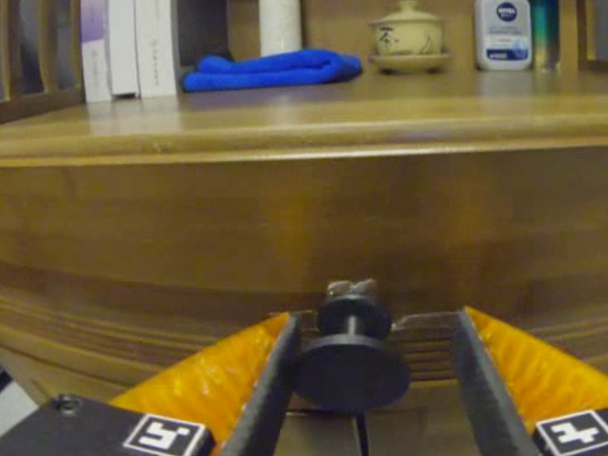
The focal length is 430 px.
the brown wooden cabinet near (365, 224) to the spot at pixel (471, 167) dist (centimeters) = 4.1
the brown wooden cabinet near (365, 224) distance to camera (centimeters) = 14.0
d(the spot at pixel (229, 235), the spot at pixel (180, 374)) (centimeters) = 6.0
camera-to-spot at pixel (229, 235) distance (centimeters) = 15.2
